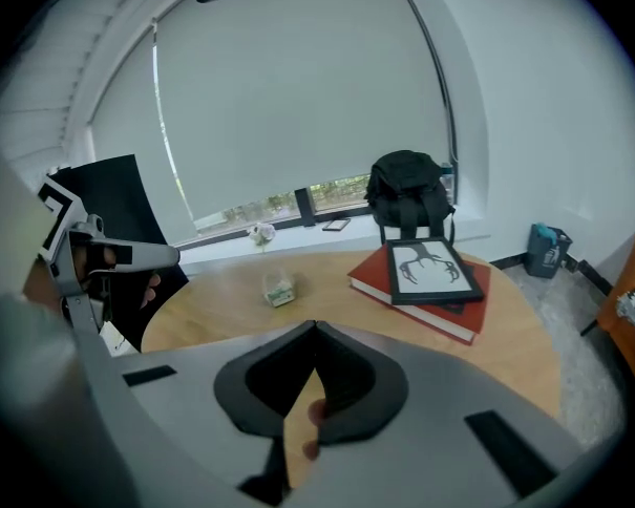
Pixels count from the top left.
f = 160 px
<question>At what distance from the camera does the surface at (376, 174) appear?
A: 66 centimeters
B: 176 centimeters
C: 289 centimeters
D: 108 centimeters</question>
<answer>A</answer>
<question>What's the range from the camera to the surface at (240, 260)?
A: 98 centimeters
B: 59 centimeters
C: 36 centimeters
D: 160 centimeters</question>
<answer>B</answer>
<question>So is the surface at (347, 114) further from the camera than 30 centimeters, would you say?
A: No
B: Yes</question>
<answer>B</answer>
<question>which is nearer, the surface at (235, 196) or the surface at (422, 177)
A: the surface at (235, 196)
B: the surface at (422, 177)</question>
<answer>B</answer>
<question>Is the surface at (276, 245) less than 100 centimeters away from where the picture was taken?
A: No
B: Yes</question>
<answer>B</answer>
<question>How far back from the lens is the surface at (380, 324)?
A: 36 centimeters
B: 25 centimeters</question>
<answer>B</answer>
